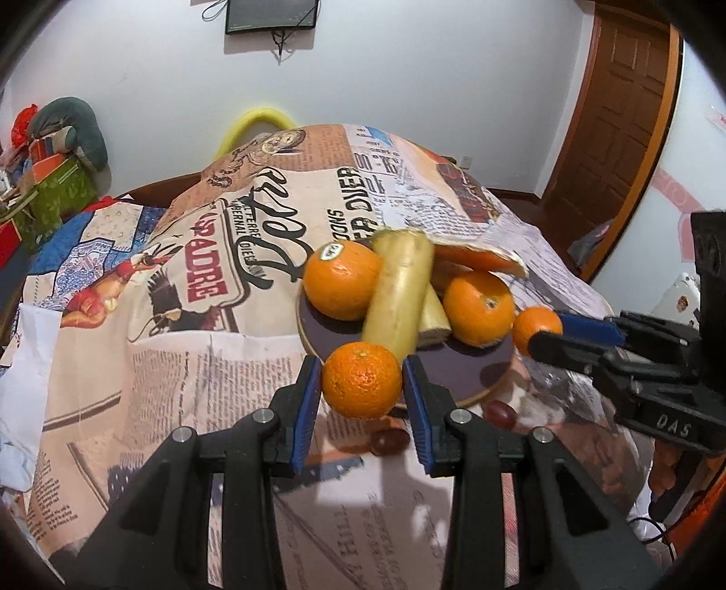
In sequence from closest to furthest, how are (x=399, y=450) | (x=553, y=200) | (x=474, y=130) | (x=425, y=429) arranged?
(x=425, y=429) < (x=399, y=450) < (x=474, y=130) < (x=553, y=200)

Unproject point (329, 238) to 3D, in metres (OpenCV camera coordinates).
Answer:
(-0.041, -0.064, 0.321)

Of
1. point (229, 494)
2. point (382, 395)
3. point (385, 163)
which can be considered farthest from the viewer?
point (385, 163)

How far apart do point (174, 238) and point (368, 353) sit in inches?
13.29

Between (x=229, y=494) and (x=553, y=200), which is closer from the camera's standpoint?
(x=229, y=494)

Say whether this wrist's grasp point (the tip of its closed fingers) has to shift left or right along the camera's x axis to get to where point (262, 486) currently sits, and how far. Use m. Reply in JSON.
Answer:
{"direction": "left", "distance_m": 0.024}

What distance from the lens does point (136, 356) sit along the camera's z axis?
171mm

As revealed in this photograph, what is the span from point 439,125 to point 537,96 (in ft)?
2.81

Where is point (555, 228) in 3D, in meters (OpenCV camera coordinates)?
(1.491, -0.501, 1.765)

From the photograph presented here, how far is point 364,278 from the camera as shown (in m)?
0.20

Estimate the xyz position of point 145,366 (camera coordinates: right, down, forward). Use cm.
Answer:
(-17.4, 5.8, 16.5)

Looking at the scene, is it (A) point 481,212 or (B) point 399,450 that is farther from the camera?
(A) point 481,212

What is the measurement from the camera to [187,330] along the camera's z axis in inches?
7.38

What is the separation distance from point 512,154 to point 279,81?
1.62 meters

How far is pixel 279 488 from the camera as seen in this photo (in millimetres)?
128

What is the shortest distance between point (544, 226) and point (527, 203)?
0.34m

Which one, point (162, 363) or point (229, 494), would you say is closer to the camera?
point (229, 494)

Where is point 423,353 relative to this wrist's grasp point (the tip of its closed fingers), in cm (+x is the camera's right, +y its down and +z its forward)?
(4.7, 1.4, 8.7)

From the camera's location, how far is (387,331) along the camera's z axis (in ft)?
0.56

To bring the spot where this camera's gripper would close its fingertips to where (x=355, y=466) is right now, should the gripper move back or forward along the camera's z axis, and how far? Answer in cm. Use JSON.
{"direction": "forward", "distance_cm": 1.9}

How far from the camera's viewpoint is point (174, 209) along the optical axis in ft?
1.44

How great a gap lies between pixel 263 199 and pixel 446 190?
320 mm

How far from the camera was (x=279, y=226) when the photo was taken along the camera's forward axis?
338 millimetres

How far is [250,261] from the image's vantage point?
27.8 cm

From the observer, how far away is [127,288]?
213 millimetres

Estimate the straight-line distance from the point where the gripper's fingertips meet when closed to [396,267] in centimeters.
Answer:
7.9

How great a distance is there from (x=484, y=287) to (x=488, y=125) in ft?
5.84
